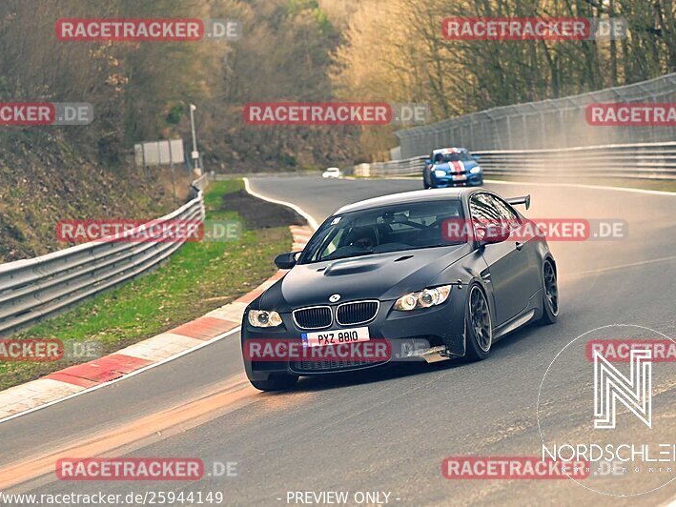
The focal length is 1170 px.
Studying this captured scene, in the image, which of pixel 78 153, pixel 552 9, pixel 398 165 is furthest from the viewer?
pixel 398 165

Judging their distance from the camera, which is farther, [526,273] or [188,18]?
[188,18]

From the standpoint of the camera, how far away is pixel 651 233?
18.0m

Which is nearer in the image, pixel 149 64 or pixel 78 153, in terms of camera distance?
pixel 78 153

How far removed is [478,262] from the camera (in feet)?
31.0

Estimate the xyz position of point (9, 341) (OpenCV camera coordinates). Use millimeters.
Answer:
(-4017, 1077, 14244)

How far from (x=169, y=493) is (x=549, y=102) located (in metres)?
39.3

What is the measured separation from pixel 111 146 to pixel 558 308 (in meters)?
31.8

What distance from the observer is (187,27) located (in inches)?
2017

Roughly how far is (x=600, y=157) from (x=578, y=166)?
2.30 meters

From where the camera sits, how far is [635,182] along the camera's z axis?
1289 inches

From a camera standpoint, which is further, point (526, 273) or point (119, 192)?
point (119, 192)

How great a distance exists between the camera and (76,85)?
112 ft

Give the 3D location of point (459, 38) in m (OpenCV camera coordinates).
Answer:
(6.45, -11.46, 62.15)

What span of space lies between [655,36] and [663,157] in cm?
1800

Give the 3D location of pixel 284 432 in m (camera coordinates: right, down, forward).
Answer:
(-0.34, 1.14, 7.45)

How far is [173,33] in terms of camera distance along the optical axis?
4938cm

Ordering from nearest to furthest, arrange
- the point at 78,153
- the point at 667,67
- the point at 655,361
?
the point at 655,361 → the point at 78,153 → the point at 667,67

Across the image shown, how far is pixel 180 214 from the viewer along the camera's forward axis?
27.3 m

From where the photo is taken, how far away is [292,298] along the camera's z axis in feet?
29.4

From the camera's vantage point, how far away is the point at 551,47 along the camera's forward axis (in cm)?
5815

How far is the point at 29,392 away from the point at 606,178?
2762 cm

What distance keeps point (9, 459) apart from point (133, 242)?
1227 centimetres
